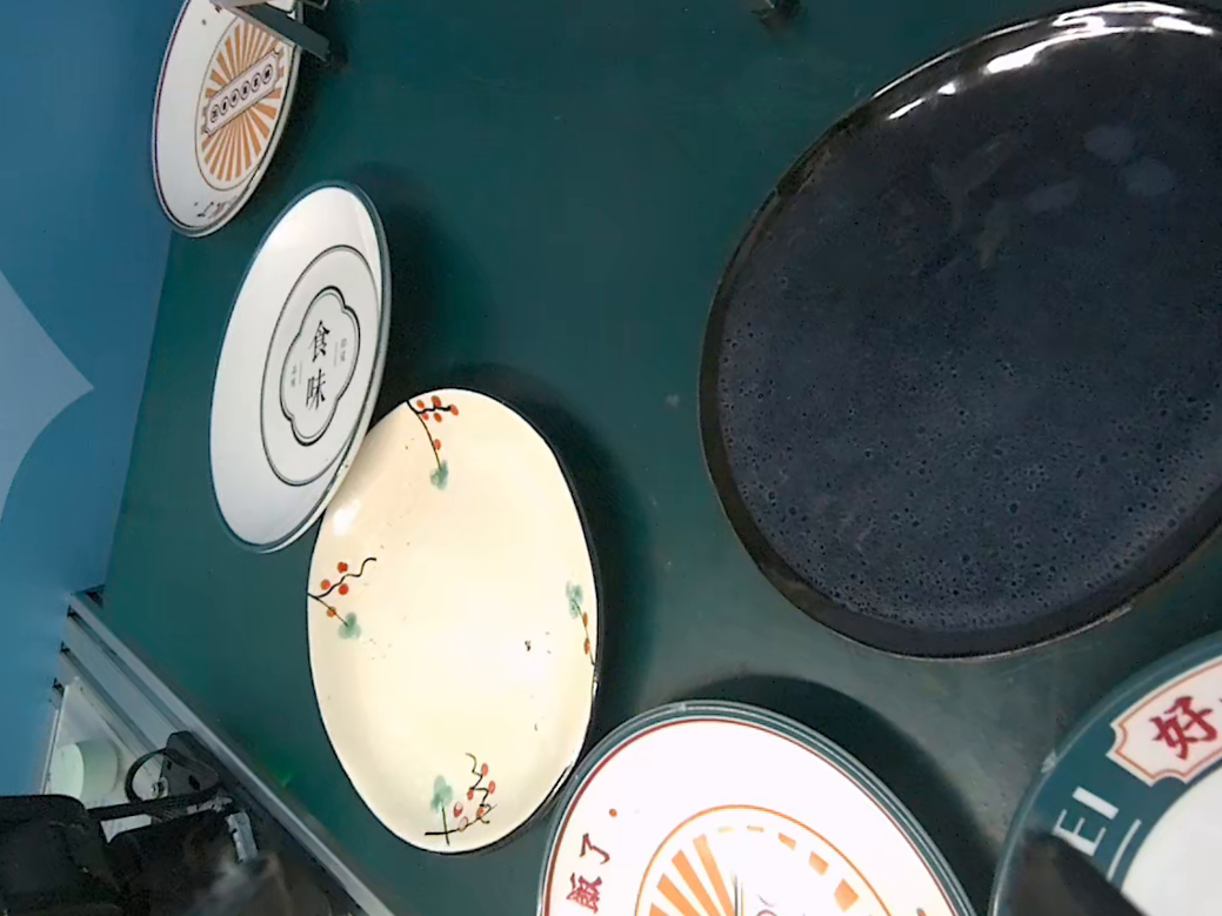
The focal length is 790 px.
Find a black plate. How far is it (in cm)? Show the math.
Location: (1017, 319)
Edge pixels: (865, 102), (1204, 541)
Size in pixels = √((1204 - 865)² + (541 - 102)²) = 555 px
Real size ≈ 16.3 cm
Depth = focal length × real size / size in pixels = 790 × 16.3 / 555 = 23.2 cm
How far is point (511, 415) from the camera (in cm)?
35.2
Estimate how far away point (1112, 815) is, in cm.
21.1
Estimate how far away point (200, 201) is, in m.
0.568
